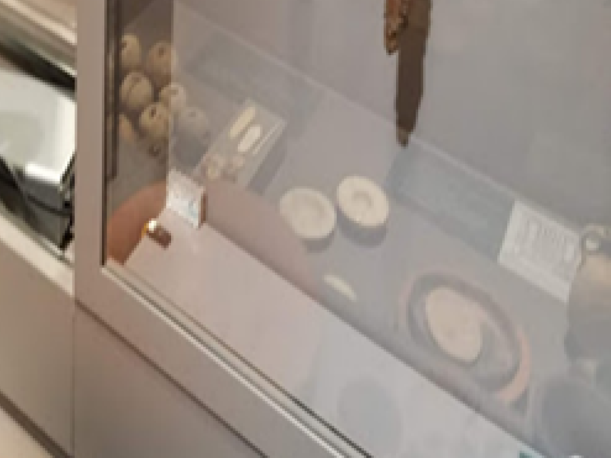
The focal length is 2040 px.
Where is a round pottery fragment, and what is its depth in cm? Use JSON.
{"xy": [454, 325], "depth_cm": 236.6}
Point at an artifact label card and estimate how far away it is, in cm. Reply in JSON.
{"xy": [540, 251], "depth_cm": 228.7}
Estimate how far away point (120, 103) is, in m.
2.360
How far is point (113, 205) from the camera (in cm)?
242.5
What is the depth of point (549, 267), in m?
2.291
